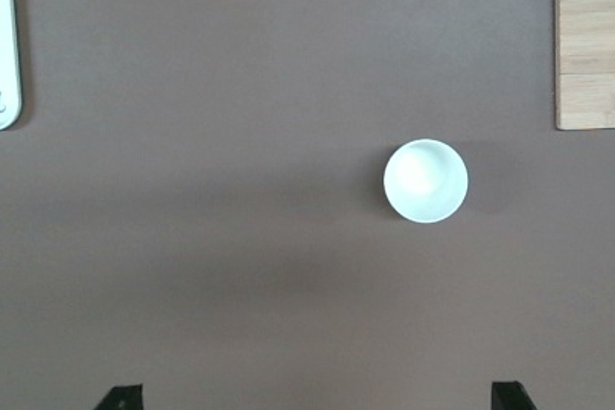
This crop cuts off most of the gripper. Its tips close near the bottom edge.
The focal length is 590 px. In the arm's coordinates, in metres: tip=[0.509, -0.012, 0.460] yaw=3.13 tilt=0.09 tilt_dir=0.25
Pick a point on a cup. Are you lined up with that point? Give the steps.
Cup: at (425, 176)
Where the gripper would land: (379, 173)
Offset right in the image ≈ 0.047 m
Offset up in the image ≈ 0.000 m
Image right, in the arm's axes = (cos(yaw), sin(yaw)) = (cos(3.13), sin(3.13)) = (-1.000, 0.012)
Image up, in the arm's axes = (-sin(yaw), cos(yaw)) = (-0.012, -1.000)
Move = offset right × image right + offset up × image up = 0.047 × (-1.000, 0.012) + 0.000 × (-0.012, -1.000) = (-0.047, 0.001) m
Target = tip + move = (0.509, -0.012) + (-0.047, 0.001) = (0.462, -0.011) m
Length of the move = √((-0.047)² + 0.001²) = 0.047 m
Lined up (within 0.02 m)? 0.047 ≥ 0.02, so no
